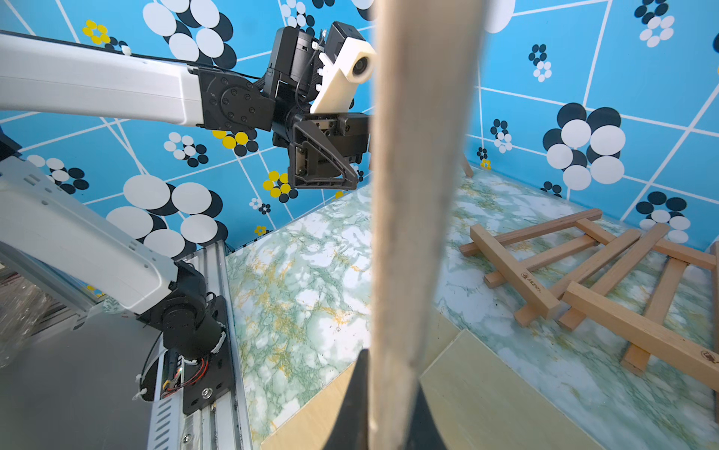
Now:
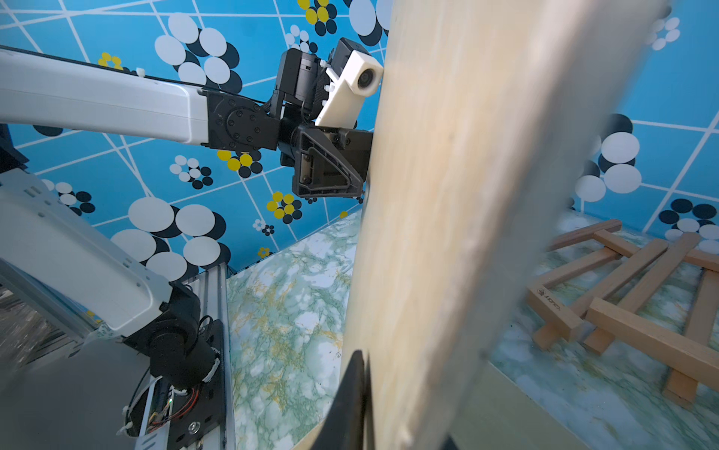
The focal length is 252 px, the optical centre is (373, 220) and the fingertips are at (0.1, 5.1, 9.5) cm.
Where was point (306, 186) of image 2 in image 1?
[301, 178]
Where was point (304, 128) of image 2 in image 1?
[299, 116]
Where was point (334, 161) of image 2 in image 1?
[329, 156]
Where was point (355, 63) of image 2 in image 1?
[349, 53]
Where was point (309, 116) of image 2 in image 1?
[304, 98]
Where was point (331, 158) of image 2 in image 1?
[325, 152]
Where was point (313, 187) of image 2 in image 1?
[309, 179]
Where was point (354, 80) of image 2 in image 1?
[349, 69]
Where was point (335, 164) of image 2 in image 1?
[330, 159]
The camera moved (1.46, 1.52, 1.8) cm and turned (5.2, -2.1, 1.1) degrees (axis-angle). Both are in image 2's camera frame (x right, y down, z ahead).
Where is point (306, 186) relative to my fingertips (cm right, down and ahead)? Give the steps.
Match in image 1: (301, 178)
Lens distortion: small
Corrected for the turn = (301, 178) rotated by (-5.2, 2.1, -1.1) degrees = (311, 203)
Disparity in y = 203 - 186 = 17 px
Pixels from centre = 203 - 220 = -17 px
Depth = (focal length * move down - pixels from centre * move ahead) / disparity = (252 * 1.52 - (-17) * 1.8) / 17 = (383.04 - (-30.6)) / 17 = 413.64 / 17 = 24.3 cm
Right of the camera ~ -6.5 cm
Down from the camera ~ -3.0 cm
From the fingertips = (right, down, depth) - fingertips = (-6.5, -3.0, 24.3) - (0.1, 5.1, 9.5) = (-6.6, -8.1, 14.8) cm
Would closing now pinch that exact spot? no
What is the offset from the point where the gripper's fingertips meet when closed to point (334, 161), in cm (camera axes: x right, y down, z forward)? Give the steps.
Match in image 1: (329, 156)
Lens distortion: small
Corrected for the turn = (329, 156) rotated by (-5.2, 2.1, -1.1) degrees = (338, 181)
Disparity in y = 181 - 161 = 20 px
Pixels from centre = 181 - 220 = -39 px
Depth = (focal length * move down - pixels from centre * move ahead) / disparity = (252 * 1.52 - (-39) * 1.8) / 20 = (383.04 - (-70.2)) / 20 = 453.24 / 20 = 22.7 cm
Right of the camera ~ -3.4 cm
Down from the camera ~ -4.9 cm
From the fingertips = (right, down, depth) - fingertips = (-3.4, -4.9, 22.7) - (0.1, 5.1, 9.5) = (-3.5, -10.0, 13.2) cm
Would closing now pinch that exact spot? no
